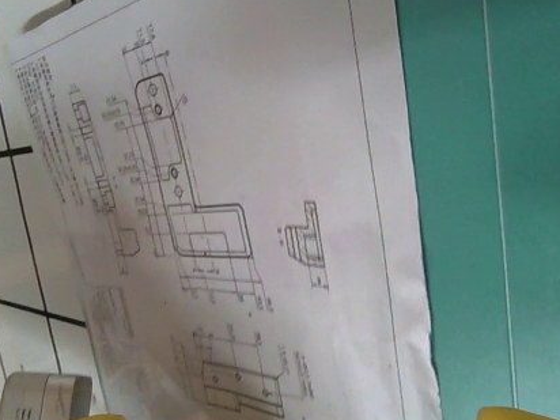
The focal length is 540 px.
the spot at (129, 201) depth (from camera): 24.2 centimetres
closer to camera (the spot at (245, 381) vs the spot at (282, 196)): The spot at (282, 196)
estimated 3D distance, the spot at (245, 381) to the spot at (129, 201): 9.5 centimetres
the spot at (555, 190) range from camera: 12.5 centimetres
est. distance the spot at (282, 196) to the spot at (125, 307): 12.6 centimetres
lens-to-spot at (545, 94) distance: 12.3 centimetres
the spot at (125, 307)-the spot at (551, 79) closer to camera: The spot at (551, 79)
